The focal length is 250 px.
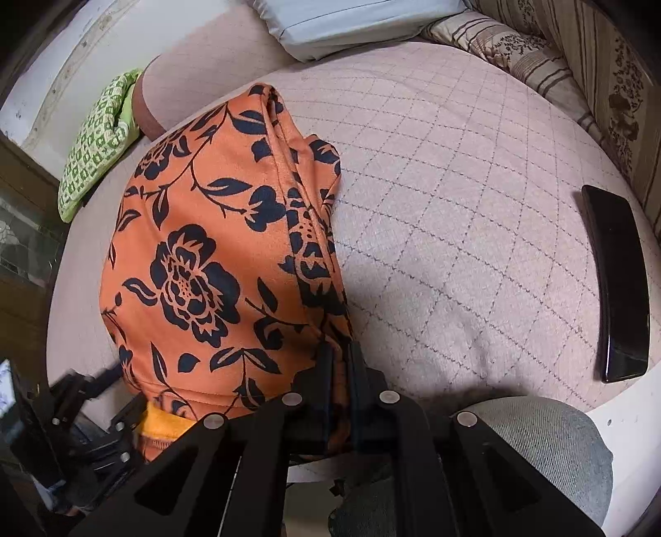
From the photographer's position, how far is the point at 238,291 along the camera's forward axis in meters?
0.136

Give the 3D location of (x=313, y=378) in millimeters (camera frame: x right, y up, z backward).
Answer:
(-8, -37, -93)

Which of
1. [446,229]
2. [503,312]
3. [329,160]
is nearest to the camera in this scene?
[503,312]

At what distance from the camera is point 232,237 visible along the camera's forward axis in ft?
0.455

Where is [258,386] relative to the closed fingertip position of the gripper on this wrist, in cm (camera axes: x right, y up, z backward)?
(-4.5, -2.4, -0.5)

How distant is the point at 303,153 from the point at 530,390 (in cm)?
21.6

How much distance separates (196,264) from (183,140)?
100 mm

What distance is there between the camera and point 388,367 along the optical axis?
14.2cm

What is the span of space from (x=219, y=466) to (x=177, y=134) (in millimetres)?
216

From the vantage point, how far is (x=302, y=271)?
13.6 centimetres

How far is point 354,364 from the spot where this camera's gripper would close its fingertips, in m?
0.032

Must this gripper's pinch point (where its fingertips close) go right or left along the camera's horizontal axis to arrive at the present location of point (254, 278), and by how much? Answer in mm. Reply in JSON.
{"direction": "left", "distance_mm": 45}

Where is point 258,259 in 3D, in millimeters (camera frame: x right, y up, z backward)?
(-42, 12, -136)

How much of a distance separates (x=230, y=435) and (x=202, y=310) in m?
0.097

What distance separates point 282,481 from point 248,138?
0.172m

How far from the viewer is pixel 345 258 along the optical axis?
0.175m

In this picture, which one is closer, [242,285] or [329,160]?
[242,285]

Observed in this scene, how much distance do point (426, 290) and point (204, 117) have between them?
0.664ft

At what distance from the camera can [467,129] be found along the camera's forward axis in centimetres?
18.5

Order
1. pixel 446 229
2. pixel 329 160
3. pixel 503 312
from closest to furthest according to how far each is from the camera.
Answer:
pixel 503 312 < pixel 446 229 < pixel 329 160

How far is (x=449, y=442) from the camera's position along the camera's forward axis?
0.199 ft

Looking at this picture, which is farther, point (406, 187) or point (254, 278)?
point (406, 187)

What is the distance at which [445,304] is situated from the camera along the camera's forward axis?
0.462 ft

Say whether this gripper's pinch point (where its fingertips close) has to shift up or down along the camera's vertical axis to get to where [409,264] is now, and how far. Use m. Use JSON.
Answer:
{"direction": "up", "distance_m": 0.047}

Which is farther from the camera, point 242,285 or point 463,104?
point 463,104

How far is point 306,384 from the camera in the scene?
0.293ft

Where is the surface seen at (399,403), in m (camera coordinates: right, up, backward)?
(0.021, -0.040, -0.074)
